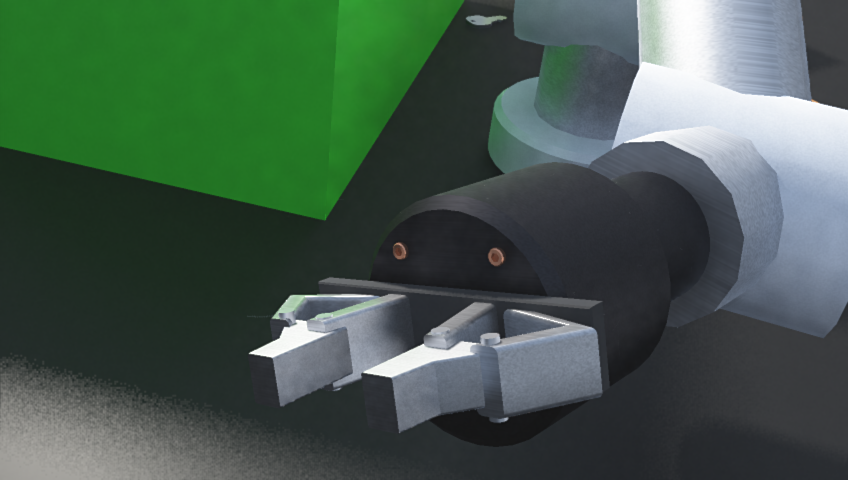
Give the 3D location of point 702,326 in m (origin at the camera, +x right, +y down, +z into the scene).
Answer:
(0.143, 0.044, 0.522)

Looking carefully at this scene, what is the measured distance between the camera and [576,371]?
238 mm

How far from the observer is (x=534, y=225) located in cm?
26.9

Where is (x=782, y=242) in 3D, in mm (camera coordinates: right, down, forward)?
(132, 1, 375)

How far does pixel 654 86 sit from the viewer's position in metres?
0.396

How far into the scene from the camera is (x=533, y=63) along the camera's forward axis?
2.560ft

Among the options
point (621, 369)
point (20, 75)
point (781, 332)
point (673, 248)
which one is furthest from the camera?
point (20, 75)

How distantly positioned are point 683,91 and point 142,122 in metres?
0.305

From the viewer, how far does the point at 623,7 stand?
1.802 ft

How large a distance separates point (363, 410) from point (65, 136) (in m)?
0.260

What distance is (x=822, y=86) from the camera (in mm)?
805

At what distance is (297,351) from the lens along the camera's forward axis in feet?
0.849

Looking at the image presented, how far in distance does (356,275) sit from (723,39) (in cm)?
21.8

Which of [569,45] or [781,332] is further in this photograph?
[569,45]

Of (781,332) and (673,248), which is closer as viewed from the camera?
(673,248)

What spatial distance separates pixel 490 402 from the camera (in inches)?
9.34

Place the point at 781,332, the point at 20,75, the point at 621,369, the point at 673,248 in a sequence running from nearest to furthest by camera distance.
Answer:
the point at 621,369 < the point at 673,248 < the point at 781,332 < the point at 20,75

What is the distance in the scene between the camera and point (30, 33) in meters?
0.548

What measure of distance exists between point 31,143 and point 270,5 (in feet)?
0.595

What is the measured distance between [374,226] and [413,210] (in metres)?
0.282

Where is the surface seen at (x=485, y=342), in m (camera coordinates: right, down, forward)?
(0.014, 0.024, 0.235)

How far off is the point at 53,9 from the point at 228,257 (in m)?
0.161
